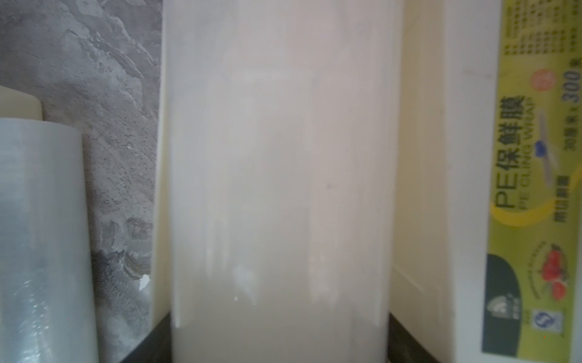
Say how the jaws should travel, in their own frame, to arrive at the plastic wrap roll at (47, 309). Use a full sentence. In gripper coordinates, the offset from the fingertips to the plastic wrap roll at (47, 309) is 13.7 cm left, 3.0 cm down and 1.1 cm forward.
